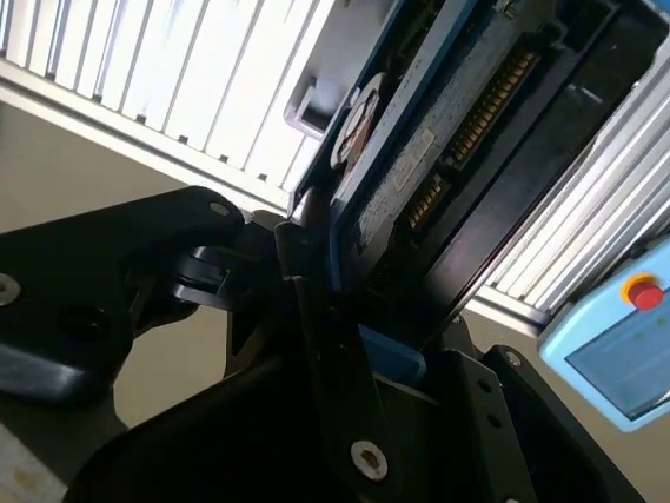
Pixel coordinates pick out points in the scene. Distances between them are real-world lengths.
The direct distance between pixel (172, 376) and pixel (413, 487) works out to 1.580 m.
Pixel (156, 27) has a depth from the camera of 0.392 m.
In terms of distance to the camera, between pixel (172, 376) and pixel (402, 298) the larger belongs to pixel (172, 376).
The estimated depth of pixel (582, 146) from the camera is 0.085 m.
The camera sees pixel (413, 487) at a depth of 0.071 m.
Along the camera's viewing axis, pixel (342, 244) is 0.124 m out.
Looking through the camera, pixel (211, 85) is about 0.414 m away.
